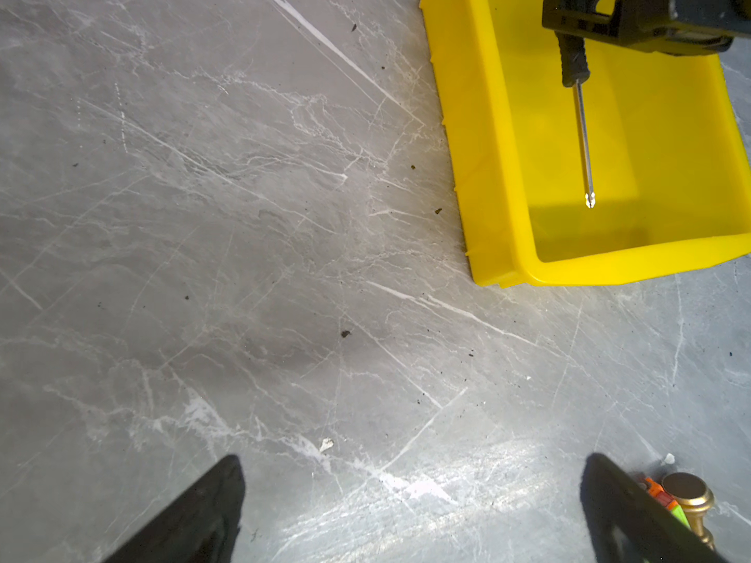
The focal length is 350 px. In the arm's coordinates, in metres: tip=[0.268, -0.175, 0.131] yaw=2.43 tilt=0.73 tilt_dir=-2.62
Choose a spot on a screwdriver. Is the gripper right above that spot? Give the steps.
Screwdriver: at (582, 132)
Where the gripper would land: (364, 411)
Error right in the image ≈ 0.140 m
Error up in the image ≈ 0.173 m
Image right, in the arm's axes = (cos(yaw), sin(yaw)) = (cos(2.43), sin(2.43)) = (-0.757, 0.653)
Image up, in the arm's axes = (-sin(yaw), cos(yaw)) = (-0.653, -0.757)
Move = error right · image right + error up · image up = 0.140 · (-0.757, 0.653) + 0.173 · (-0.653, -0.757) = (-0.219, -0.040) m
Target = tip + move = (0.268, -0.175) + (-0.219, -0.040) = (0.049, -0.215) m
Distance to move = √((-0.219)² + (-0.040)²) = 0.223 m
Lined up (within 0.02 m)? 0.223 ≥ 0.02, so no
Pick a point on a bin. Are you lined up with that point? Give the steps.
Bin: at (631, 264)
Where the gripper would land: (364, 411)
Error right in the image ≈ 0.128 m
Error up in the image ≈ 0.073 m
Image right, in the arm's axes = (cos(yaw), sin(yaw)) = (cos(2.43), sin(2.43)) = (-0.757, 0.653)
Image up, in the arm's axes = (-sin(yaw), cos(yaw)) = (-0.653, -0.757)
Move = error right · image right + error up · image up = 0.128 · (-0.757, 0.653) + 0.073 · (-0.653, -0.757) = (-0.145, 0.028) m
Target = tip + move = (0.268, -0.175) + (-0.145, 0.028) = (0.123, -0.147) m
Distance to move = √((-0.145)² + 0.028²) = 0.148 m
Lined up (within 0.02 m)? 0.148 ≥ 0.02, so no
